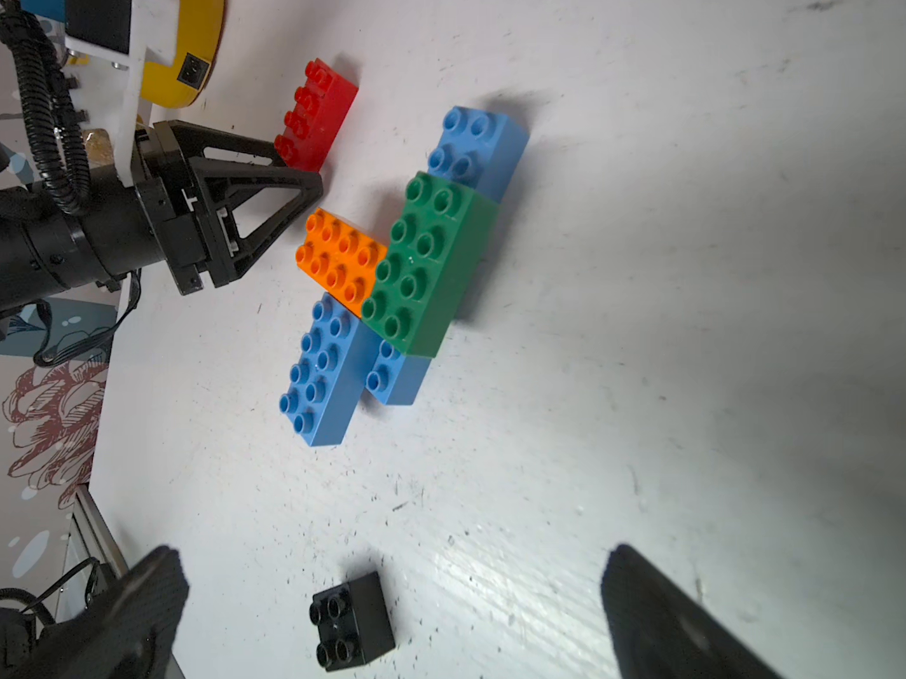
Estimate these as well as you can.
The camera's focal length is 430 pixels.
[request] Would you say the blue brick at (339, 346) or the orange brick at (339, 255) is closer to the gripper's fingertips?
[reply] blue brick
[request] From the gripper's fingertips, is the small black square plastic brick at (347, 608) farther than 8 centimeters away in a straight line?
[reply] Yep.
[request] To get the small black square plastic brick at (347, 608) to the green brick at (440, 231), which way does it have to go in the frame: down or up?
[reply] up
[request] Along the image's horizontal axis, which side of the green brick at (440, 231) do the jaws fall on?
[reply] left
